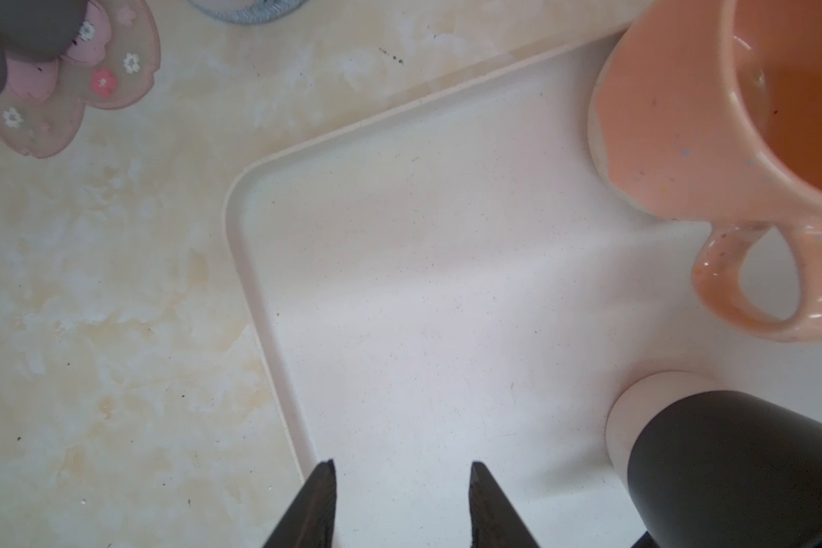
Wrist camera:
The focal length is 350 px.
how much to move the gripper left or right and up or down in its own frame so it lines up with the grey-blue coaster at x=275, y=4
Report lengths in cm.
left: 6.6 cm and up: 12.7 cm
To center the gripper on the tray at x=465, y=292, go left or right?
right
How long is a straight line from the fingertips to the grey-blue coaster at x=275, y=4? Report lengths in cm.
21.4 cm
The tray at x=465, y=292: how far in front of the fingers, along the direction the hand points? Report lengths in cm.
10.5 cm
